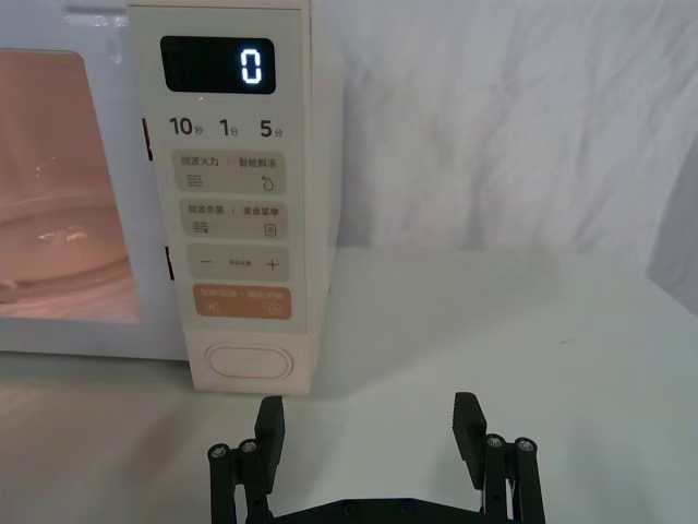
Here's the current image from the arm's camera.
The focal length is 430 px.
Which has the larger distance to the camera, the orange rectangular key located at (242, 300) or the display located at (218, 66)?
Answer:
orange rectangular key
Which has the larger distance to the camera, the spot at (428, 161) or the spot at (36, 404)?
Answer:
spot at (428, 161)
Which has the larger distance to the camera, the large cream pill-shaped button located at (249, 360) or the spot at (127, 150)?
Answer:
large cream pill-shaped button located at (249, 360)
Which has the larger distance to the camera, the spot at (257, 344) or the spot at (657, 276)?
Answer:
spot at (657, 276)
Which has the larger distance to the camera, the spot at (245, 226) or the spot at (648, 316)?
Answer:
spot at (648, 316)
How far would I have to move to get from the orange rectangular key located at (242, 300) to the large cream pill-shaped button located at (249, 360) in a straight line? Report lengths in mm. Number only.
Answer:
47
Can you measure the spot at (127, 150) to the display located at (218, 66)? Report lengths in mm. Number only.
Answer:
67
